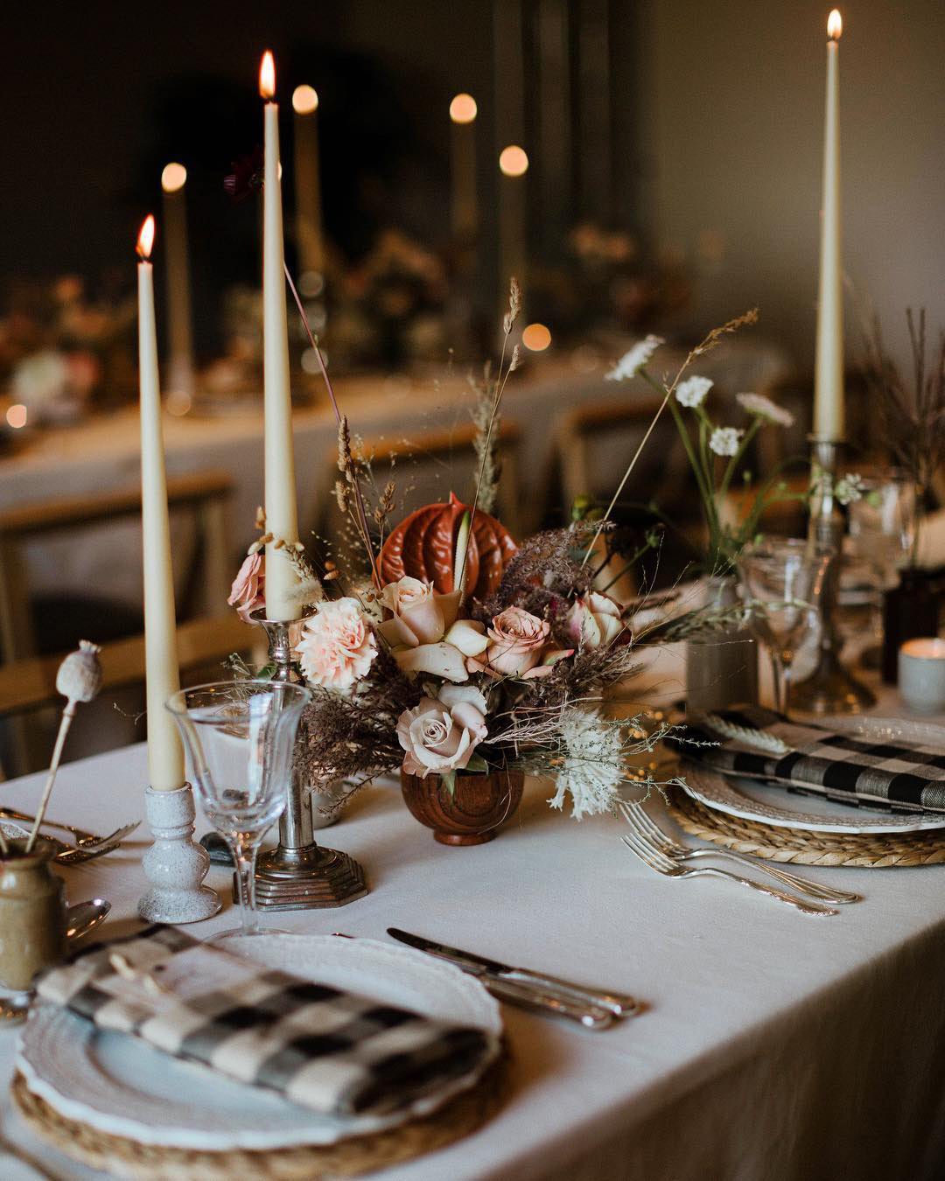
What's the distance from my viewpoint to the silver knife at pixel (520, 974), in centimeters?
about 113.3 centimetres
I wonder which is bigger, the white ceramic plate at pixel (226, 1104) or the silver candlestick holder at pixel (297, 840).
the white ceramic plate
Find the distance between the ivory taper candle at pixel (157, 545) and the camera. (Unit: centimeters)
about 120.1 centimetres
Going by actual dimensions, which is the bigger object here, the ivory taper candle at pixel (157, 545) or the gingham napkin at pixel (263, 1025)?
the ivory taper candle
